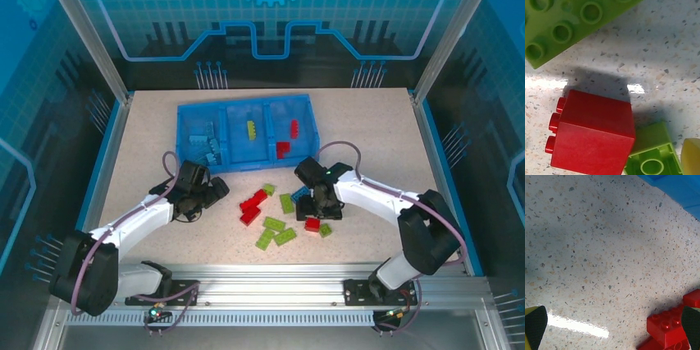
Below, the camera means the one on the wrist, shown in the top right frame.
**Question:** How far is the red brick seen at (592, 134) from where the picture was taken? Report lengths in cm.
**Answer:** 10.5

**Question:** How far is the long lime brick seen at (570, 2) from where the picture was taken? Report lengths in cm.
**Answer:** 9.2

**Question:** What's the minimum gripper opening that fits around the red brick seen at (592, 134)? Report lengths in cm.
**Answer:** 4.4

